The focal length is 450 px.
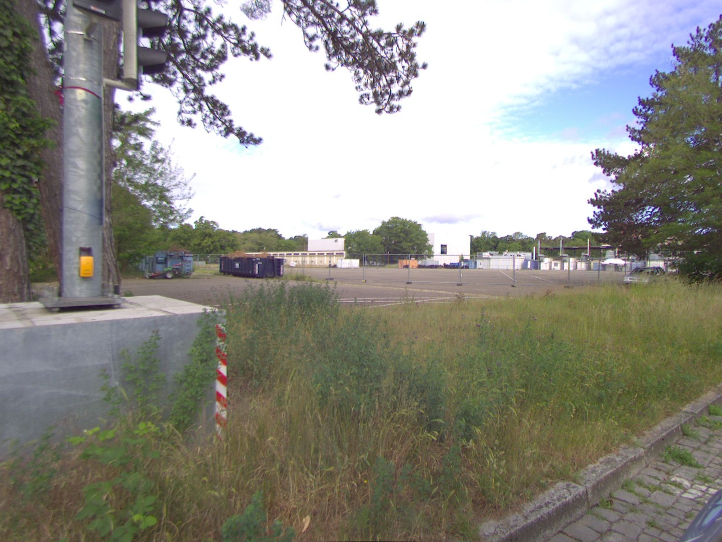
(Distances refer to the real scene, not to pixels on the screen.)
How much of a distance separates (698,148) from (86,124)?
32183mm

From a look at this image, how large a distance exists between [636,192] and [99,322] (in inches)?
1288

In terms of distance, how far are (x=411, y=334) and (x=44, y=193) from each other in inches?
220

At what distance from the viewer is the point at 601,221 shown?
34813 mm

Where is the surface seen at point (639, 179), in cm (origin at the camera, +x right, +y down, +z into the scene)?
(1777, -560, 2794)

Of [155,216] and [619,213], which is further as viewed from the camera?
[619,213]

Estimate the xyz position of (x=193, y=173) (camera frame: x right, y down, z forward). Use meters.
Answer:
(-10.52, -5.92, 28.48)

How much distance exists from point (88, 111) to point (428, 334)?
552 centimetres

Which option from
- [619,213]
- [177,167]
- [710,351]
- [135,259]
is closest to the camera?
[710,351]

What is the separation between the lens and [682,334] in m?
7.17

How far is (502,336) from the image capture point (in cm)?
706

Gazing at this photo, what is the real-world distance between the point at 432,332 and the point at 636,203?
1303 inches

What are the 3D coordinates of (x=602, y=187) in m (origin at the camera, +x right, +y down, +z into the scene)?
(18.02, -6.01, 32.78)

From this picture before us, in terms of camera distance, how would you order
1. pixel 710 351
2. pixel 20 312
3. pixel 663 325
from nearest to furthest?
pixel 20 312 → pixel 710 351 → pixel 663 325

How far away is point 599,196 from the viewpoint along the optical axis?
33432 millimetres

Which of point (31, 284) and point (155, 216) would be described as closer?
point (31, 284)

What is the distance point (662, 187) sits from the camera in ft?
90.0

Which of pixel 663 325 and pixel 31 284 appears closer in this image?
pixel 31 284

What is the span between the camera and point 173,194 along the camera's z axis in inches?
1121

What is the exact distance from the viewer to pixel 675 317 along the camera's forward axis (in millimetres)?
7999

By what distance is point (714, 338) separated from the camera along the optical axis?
765 centimetres

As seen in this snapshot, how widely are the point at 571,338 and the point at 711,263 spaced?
26.0 meters

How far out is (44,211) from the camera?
249 inches
